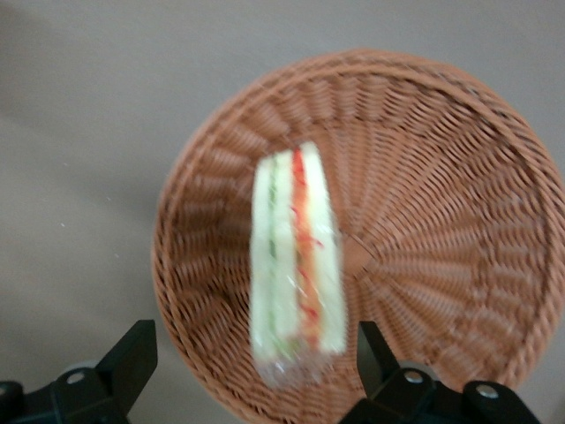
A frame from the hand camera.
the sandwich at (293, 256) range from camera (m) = 0.19
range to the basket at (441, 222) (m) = 0.27
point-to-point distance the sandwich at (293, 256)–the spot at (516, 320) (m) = 0.18
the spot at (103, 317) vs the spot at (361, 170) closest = spot at (361, 170)
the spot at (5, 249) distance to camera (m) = 0.30
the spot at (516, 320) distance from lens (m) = 0.25
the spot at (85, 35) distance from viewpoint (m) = 0.28
